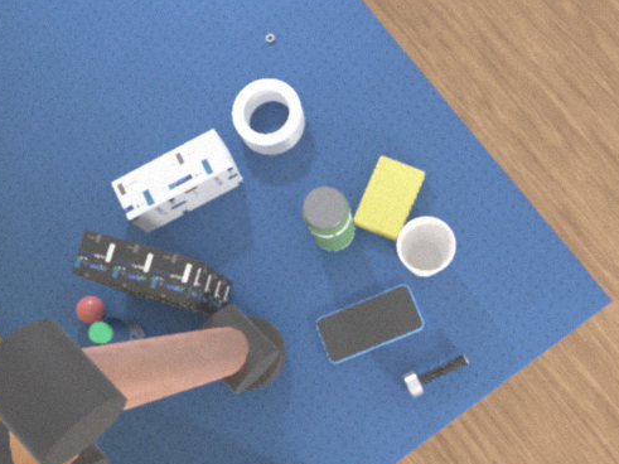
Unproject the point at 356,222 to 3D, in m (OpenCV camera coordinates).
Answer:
(0.073, -0.014, 1.148)

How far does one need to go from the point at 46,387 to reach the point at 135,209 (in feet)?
1.880

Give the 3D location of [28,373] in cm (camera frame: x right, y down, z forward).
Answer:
(-22.6, 11.4, 58.7)

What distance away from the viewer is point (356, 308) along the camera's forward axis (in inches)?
44.71

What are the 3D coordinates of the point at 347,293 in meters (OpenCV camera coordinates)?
(0.060, 0.097, 1.151)

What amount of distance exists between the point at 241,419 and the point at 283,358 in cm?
11.9

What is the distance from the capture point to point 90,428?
0.611m

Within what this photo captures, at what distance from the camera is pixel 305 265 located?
1.169m

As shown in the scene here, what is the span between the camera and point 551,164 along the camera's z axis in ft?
6.530

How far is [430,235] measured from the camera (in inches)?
43.96

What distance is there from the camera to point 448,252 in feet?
3.538

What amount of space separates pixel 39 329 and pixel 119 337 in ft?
1.538

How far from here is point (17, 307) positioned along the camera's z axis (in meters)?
1.214

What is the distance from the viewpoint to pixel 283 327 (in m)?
1.152

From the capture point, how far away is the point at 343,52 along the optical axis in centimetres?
124.0

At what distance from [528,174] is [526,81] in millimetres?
267

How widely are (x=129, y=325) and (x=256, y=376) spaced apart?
0.216 meters
